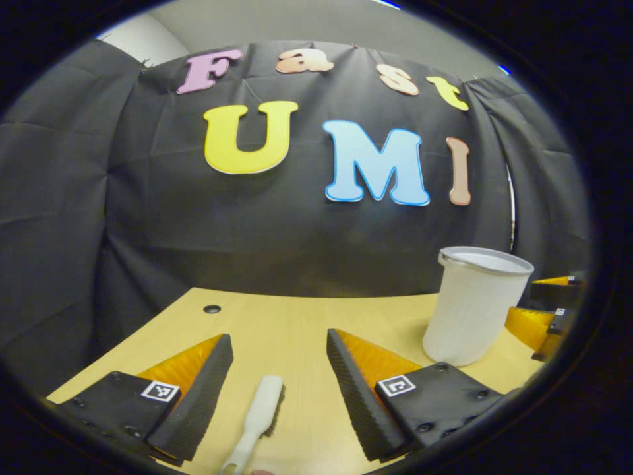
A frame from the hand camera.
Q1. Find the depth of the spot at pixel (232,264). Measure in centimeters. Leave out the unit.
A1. 57.8

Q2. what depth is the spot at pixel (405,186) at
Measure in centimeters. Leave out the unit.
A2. 59.7

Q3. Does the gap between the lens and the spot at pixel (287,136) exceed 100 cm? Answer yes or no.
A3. no

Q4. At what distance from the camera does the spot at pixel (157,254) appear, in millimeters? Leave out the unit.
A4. 530

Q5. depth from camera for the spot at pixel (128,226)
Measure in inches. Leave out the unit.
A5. 19.4

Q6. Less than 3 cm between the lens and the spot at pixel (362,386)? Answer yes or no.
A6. no

